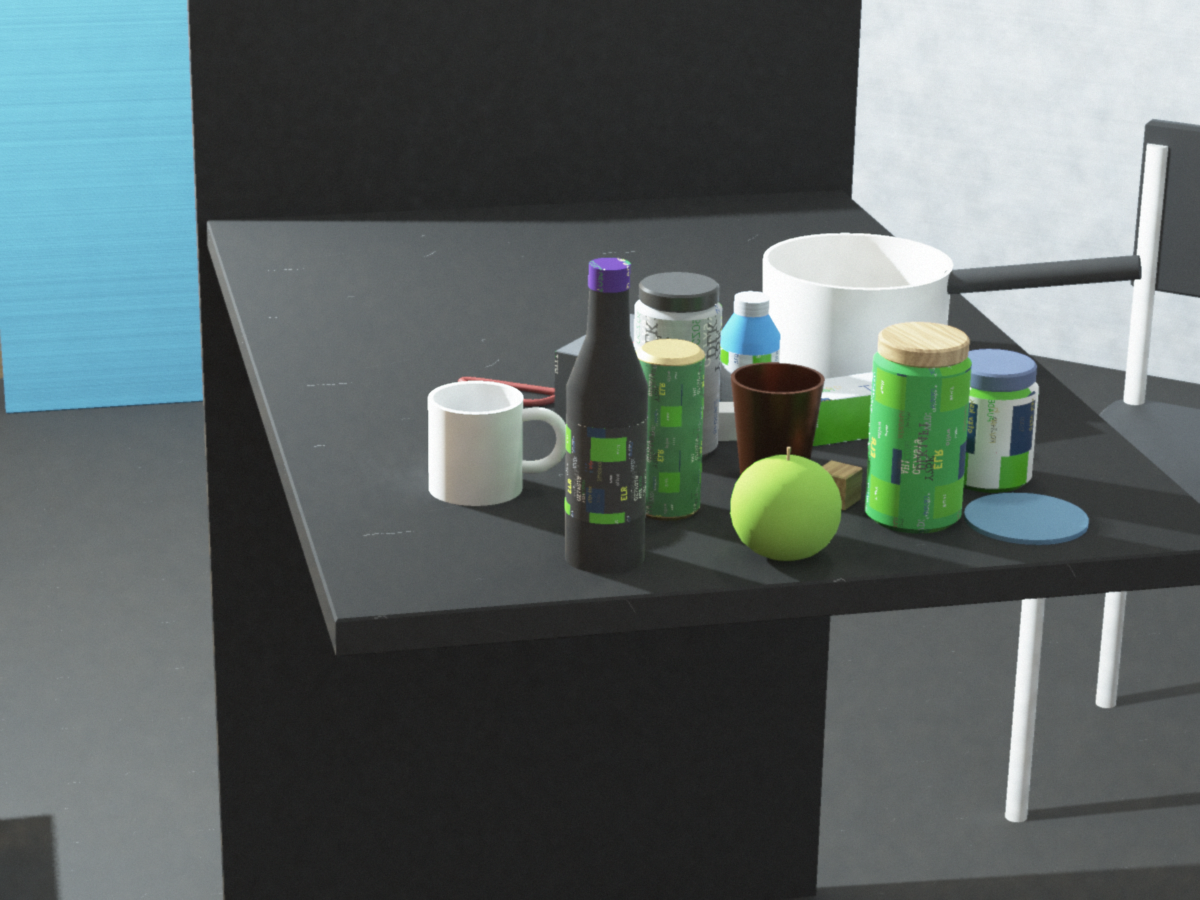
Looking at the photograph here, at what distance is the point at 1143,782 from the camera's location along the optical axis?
11.822 ft

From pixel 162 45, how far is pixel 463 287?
2.202 m

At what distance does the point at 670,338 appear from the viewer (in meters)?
2.157

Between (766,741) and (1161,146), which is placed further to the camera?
(1161,146)

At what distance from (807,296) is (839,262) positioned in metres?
0.155

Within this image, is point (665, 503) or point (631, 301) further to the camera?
point (631, 301)

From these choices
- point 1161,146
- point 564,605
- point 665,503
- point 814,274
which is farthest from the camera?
point 1161,146

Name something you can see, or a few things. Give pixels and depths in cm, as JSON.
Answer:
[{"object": "bottle", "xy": [606, 433], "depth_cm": 194.7}, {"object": "cup", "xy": [775, 410], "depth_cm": 210.5}]

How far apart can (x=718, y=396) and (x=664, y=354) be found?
169 mm

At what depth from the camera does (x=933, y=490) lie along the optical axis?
205.0cm

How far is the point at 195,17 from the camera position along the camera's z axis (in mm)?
2755

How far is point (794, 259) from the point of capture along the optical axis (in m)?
2.477

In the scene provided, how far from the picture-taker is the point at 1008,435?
2126 mm

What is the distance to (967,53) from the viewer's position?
5.112 metres

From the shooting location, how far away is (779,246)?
2455mm

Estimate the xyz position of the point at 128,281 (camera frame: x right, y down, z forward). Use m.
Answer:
(-0.847, -0.303, 4.807)

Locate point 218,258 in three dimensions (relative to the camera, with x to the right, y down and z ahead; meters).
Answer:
(-0.387, -0.194, 2.714)

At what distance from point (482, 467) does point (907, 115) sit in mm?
3259
